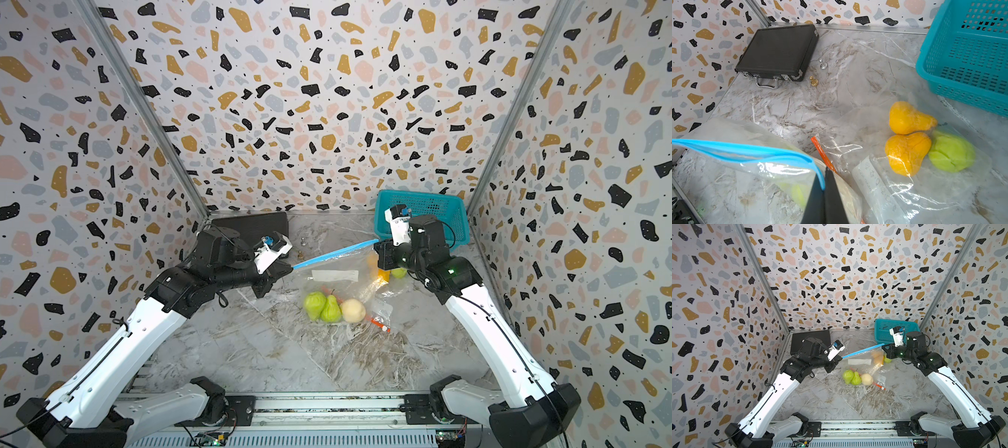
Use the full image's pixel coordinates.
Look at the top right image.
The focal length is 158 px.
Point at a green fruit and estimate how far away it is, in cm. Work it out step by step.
Position in the image: (951, 153)
Opposite edges: (946, 171), (957, 136)
Apparent span = √((957 − 946)² + (171 − 136)²) = 37 px
True span ≈ 6.2 cm
Distance from the camera = focal length × true span ÷ apparent span = 158 × 6.2 ÷ 37 = 26.5 cm
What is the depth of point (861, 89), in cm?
46.2
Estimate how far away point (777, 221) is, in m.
0.38
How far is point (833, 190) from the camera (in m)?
0.08
